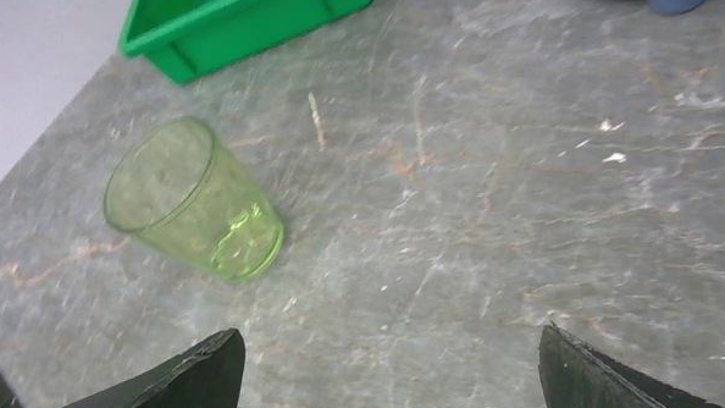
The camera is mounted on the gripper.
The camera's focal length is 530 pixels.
<question>Which of the image's two halves, left or right, should you print if you want the green cup in the print?</question>
<answer>Left</answer>
<question>Reading the photo left to right like a line of English text, do you come to the green tray located at (x=197, y=26) before or after the photo's centre?</question>
<answer>Before</answer>
<question>Is the green cup lost if only the right half of the frame is kept?</question>
<answer>Yes</answer>
